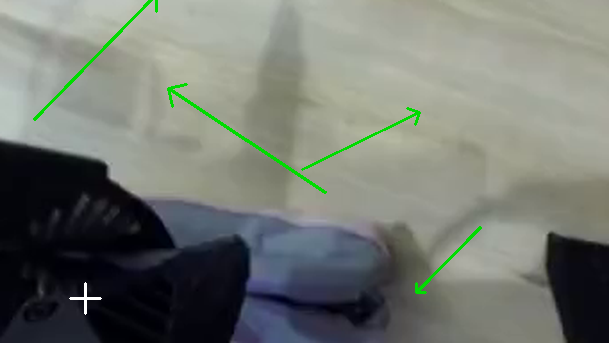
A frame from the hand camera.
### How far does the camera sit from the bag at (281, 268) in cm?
31.5

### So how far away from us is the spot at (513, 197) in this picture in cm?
36.4

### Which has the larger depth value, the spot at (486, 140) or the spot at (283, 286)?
spot at (486, 140)

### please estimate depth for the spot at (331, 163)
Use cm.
40.1

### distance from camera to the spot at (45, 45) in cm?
47.5

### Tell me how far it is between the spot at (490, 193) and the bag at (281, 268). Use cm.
13.4

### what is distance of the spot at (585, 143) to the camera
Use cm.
35.5

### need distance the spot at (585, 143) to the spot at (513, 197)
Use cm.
5.0

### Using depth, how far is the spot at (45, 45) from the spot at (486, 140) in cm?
30.5

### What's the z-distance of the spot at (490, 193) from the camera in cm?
36.8

